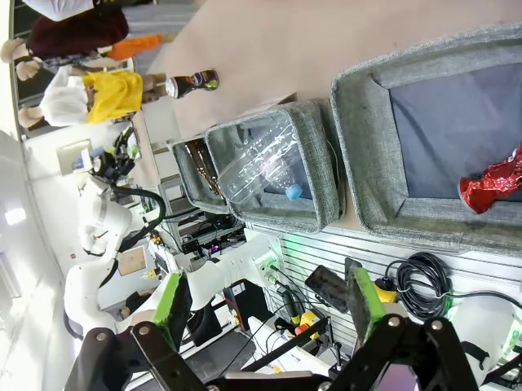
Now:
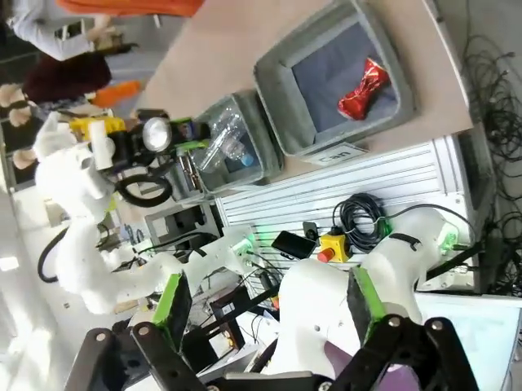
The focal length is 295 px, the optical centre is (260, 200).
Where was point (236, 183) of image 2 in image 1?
[276, 219]
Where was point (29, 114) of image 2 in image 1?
[37, 67]
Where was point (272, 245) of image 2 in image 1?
[307, 283]
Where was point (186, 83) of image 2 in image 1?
[216, 61]
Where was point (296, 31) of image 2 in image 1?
[428, 48]
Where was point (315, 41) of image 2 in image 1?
[439, 62]
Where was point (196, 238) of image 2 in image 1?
hidden
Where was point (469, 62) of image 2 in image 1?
out of view
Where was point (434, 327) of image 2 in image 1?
on the gripper
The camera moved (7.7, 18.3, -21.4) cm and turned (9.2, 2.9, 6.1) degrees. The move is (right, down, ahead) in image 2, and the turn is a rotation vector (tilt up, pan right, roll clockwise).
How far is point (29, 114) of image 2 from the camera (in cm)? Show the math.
Match in image 1: (37, 67)
Lens distortion: too large to triangulate
Estimated depth ≈ 210.3 cm
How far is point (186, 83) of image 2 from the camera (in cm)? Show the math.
Match in image 1: (216, 61)
Lens distortion: too large to triangulate
Estimated depth ≈ 97.2 cm
